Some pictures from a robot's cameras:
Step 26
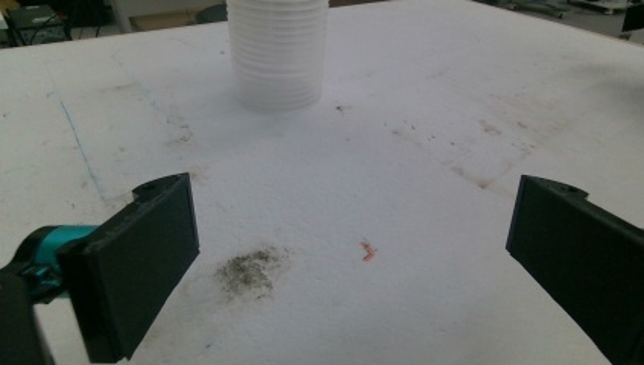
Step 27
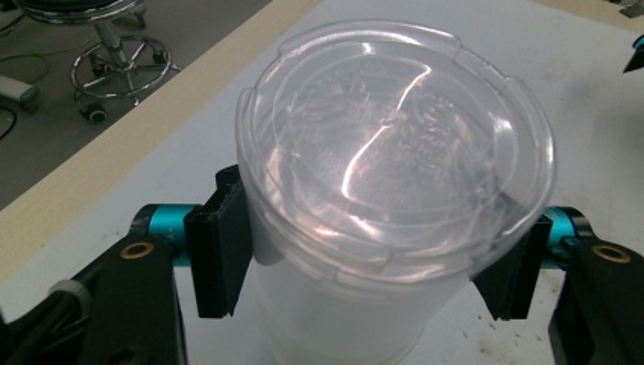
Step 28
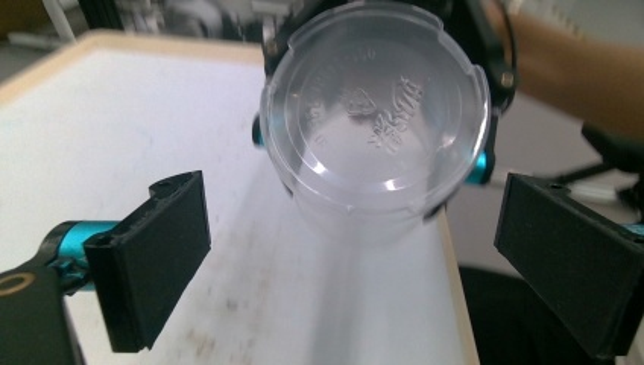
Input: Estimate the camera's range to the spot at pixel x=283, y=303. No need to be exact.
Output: 24 cm
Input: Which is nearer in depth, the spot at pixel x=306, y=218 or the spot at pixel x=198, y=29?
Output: the spot at pixel x=306, y=218
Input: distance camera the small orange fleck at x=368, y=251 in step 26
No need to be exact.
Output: 16 cm
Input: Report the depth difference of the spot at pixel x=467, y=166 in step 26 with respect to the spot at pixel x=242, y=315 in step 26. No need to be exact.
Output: 9 cm
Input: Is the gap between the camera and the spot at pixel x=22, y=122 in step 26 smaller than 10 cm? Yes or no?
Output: no
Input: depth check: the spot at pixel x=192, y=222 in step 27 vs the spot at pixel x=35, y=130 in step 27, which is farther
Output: the spot at pixel x=35, y=130 in step 27
